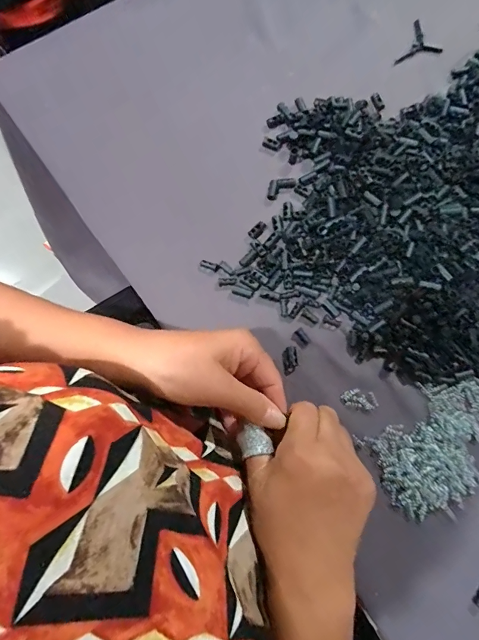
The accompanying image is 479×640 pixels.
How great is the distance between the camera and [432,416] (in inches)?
13.48

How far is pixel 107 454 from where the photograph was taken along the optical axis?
19.9cm

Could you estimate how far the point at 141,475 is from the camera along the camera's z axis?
0.206m

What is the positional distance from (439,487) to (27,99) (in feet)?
1.984

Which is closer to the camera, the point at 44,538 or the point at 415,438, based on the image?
the point at 44,538

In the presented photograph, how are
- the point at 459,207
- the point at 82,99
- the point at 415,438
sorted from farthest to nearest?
the point at 82,99 > the point at 459,207 > the point at 415,438

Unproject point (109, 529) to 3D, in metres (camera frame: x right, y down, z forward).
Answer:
(-0.064, 0.103, 0.185)

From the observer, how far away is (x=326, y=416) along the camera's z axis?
0.951 feet

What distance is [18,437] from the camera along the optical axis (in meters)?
0.183

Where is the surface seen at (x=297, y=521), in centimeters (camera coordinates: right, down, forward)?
(3.8, 13.3, 24.8)

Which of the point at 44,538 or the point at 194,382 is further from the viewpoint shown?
the point at 194,382

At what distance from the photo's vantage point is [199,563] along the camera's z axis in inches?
8.16

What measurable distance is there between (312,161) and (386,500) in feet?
1.093

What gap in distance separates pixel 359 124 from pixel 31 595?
1.449 feet

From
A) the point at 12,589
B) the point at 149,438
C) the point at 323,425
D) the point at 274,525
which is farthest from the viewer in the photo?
the point at 323,425

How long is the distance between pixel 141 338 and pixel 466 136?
1.302 ft

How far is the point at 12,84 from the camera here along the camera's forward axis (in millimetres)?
439

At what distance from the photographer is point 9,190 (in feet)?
3.883

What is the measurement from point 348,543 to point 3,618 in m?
0.199

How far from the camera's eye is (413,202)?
363mm

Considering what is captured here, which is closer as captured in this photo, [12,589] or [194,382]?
[12,589]

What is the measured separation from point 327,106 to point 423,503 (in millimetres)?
398

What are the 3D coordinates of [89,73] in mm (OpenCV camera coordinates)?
(-184, -301, 468)
